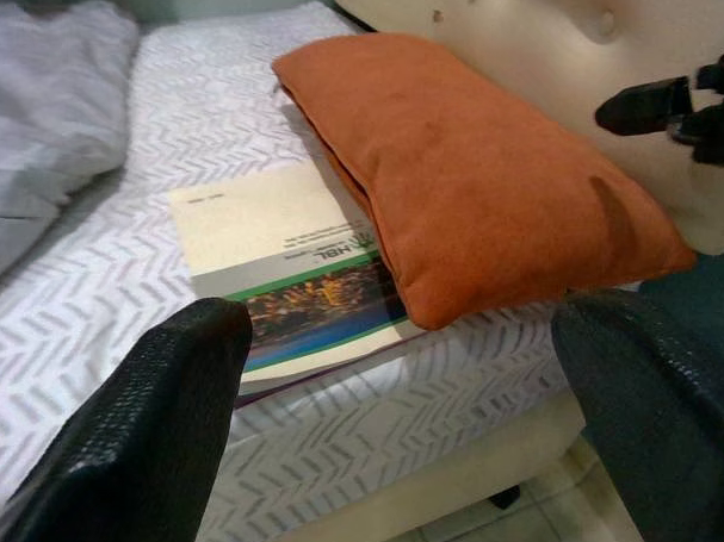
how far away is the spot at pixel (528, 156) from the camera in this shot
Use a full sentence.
Relative to the camera, the spot at pixel (528, 156) sits at a depth of 36.9 centimetres.
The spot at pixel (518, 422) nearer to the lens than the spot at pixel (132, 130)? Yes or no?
Yes
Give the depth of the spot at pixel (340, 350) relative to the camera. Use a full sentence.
The distance between the camera and the spot at pixel (340, 350) comes out to 37.1 centimetres.
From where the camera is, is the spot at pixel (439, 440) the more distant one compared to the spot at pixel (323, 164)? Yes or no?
No
